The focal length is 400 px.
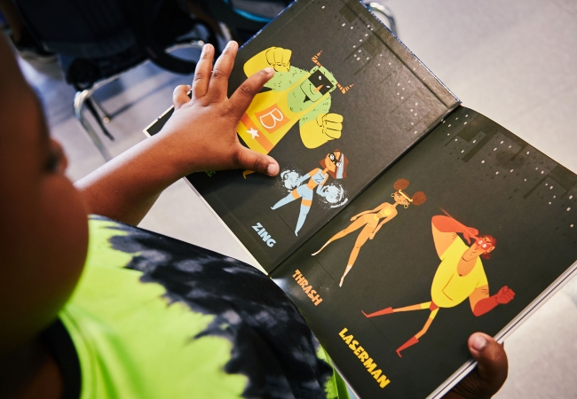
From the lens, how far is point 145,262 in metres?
0.44

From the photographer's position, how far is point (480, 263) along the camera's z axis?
1.66 feet

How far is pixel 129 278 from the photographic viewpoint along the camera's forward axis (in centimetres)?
41

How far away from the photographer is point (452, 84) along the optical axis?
1.21 metres

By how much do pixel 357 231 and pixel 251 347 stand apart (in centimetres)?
22

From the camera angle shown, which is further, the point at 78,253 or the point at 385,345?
the point at 385,345

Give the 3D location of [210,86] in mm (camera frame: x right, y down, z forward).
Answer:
(-117, -171, 608)

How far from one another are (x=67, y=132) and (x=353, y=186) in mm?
1230

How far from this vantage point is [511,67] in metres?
1.18

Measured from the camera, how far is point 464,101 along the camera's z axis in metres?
1.17

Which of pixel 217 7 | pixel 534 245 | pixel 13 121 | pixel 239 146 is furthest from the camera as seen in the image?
pixel 217 7

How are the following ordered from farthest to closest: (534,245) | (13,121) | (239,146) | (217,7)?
(217,7) → (239,146) → (534,245) → (13,121)

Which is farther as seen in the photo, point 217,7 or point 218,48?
point 218,48

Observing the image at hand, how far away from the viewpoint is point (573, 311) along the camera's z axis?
94 cm

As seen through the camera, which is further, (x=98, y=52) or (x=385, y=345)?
(x=98, y=52)

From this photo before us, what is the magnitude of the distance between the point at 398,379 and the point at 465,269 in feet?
0.52

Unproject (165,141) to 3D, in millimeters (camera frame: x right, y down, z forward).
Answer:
(-178, -84, 584)

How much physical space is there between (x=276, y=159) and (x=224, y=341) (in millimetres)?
284

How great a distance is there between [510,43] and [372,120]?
2.95ft

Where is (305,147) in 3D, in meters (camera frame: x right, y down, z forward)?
(0.03, -0.08, 0.59)

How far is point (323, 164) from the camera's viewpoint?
58 centimetres

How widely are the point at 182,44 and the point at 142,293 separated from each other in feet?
3.17

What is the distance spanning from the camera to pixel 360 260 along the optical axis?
0.54m
